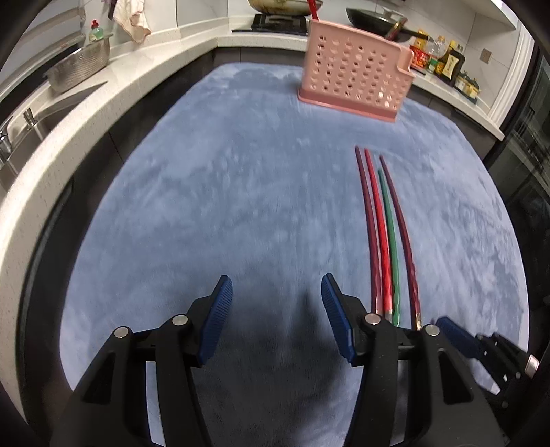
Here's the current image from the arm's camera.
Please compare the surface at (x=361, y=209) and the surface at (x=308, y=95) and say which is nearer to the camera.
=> The surface at (x=361, y=209)
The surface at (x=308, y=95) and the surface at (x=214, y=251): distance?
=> About 285 millimetres
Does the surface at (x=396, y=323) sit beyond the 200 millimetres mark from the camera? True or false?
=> False
